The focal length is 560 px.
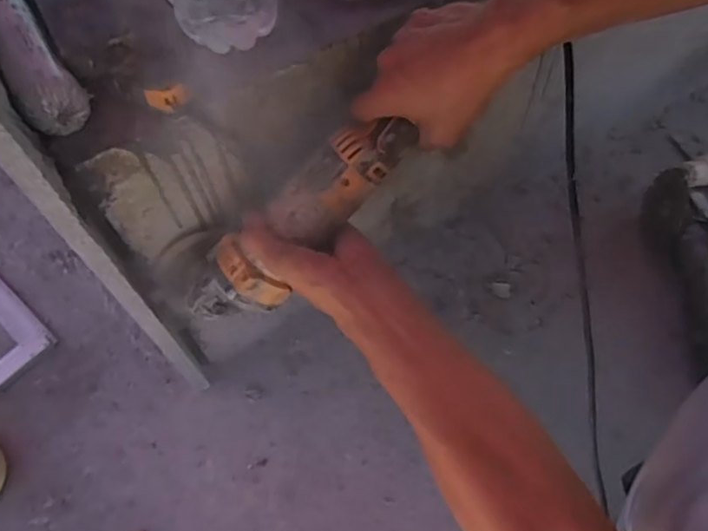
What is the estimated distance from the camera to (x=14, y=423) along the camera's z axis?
71.9 centimetres

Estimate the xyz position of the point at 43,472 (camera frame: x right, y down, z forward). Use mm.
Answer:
(-382, 255, 693)

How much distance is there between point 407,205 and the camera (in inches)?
29.90

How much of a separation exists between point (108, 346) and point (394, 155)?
52.3cm

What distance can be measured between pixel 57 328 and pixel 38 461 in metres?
0.189

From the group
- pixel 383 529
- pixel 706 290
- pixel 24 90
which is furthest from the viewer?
pixel 706 290

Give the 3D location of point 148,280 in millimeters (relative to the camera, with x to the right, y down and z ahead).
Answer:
(-207, 16, 574)

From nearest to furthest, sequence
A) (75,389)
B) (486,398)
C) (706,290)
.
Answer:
(486,398) < (706,290) < (75,389)

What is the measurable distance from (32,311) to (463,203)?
2.118 ft

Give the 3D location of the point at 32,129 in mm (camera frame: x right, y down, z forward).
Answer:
(-254, -107, 455)

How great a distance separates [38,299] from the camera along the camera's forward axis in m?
0.833

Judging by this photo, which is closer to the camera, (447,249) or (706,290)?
(706,290)

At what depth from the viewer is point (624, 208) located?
84.2 cm

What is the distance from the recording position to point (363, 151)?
19.17 inches

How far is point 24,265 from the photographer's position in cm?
88.1

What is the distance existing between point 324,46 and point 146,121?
0.549ft

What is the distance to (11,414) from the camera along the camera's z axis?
72.6 centimetres

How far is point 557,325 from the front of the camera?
2.428 feet

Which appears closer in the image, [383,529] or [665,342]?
[383,529]

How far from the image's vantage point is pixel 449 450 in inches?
14.42

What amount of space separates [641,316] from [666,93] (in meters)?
0.485

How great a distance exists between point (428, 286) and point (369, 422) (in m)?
0.206

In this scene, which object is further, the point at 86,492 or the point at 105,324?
the point at 105,324
